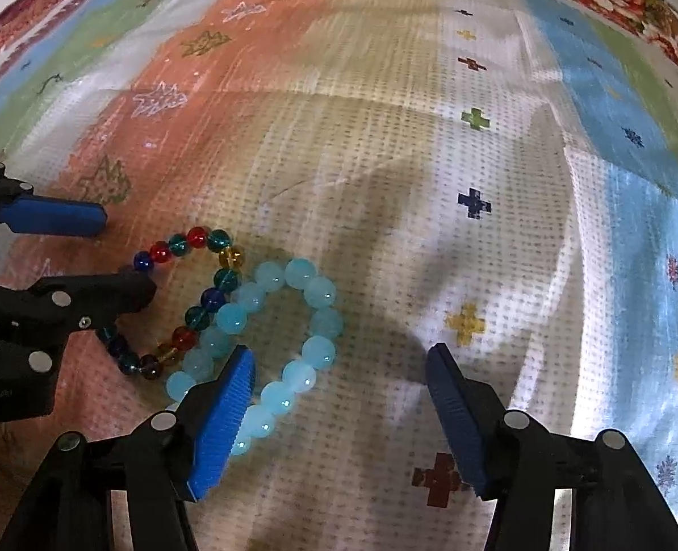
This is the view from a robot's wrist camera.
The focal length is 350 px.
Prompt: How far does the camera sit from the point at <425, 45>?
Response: 19.8 cm

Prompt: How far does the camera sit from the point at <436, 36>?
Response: 20.6 cm

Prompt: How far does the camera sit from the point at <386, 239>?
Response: 13.7 cm

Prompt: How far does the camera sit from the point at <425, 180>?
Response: 14.9 cm

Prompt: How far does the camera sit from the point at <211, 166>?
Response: 15.4 cm

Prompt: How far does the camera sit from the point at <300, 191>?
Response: 14.7 cm

